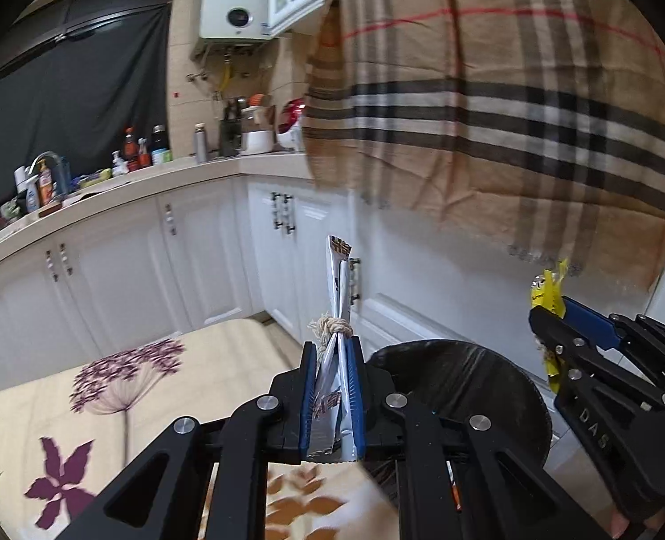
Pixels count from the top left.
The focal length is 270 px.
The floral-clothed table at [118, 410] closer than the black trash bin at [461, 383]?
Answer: yes
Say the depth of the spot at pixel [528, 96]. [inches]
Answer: 7.7
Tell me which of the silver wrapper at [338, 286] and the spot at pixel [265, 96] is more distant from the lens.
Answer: spot at pixel [265, 96]
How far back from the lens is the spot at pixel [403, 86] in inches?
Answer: 12.6
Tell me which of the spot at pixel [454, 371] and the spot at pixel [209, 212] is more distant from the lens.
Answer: spot at pixel [209, 212]
